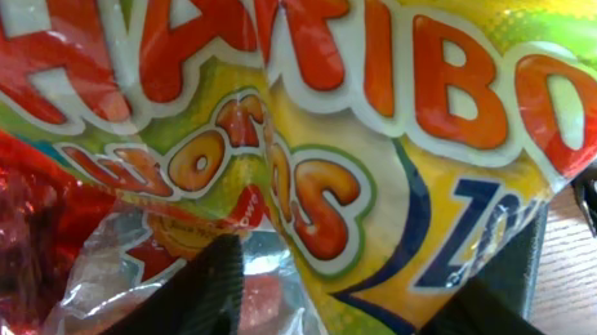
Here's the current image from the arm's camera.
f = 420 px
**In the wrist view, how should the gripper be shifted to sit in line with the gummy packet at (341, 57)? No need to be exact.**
About 0 cm to the right and 5 cm up.

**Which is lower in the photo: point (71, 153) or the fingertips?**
In the photo, the fingertips appear lower than point (71, 153).

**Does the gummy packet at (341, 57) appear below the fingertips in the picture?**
No.

